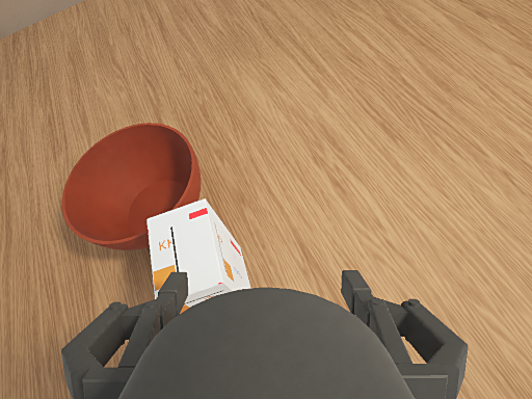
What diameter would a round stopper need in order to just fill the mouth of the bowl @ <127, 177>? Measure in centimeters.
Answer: 12.4
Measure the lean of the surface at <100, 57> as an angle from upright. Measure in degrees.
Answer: 90
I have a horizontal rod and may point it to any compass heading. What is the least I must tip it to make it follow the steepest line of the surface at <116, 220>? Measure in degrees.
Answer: 53
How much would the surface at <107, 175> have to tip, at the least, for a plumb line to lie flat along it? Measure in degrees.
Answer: 22
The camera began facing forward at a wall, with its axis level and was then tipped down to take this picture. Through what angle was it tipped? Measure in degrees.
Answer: 59
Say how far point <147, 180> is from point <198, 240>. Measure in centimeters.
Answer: 18.2
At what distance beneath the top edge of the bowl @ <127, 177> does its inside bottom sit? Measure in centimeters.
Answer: 6.2
